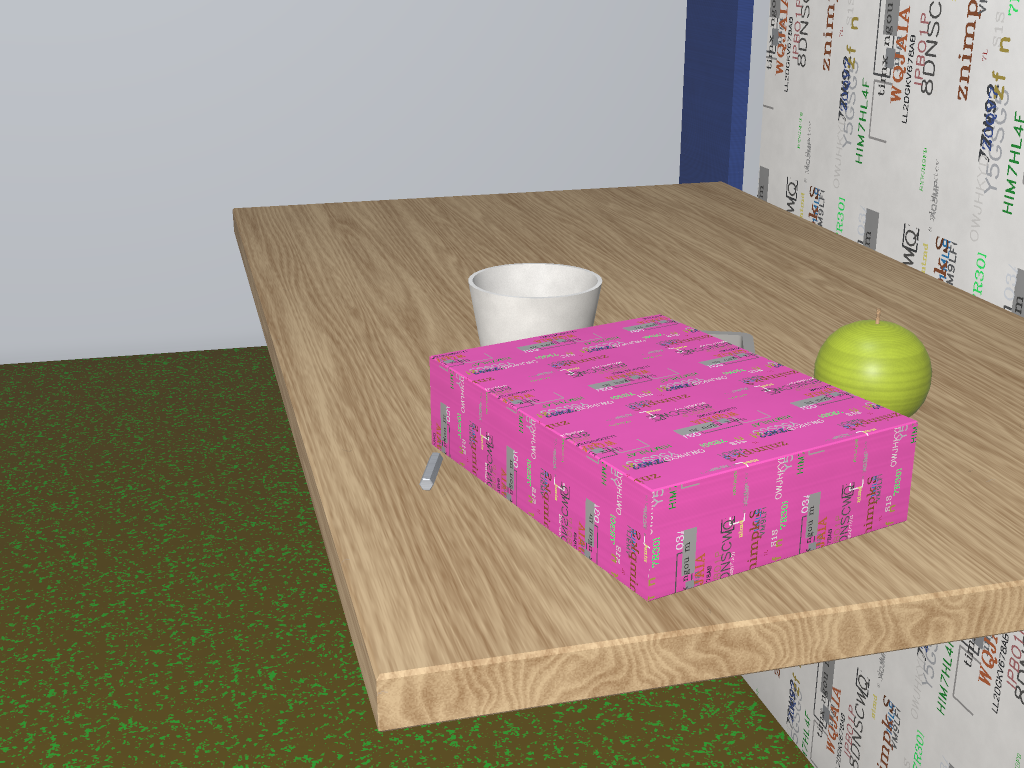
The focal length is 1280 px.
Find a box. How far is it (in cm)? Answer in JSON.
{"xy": [670, 449], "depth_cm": 64.5}
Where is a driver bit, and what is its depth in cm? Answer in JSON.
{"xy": [431, 471], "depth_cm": 74.8}
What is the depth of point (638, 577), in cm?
62.2
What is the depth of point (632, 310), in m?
1.083
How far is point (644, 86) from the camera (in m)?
3.267
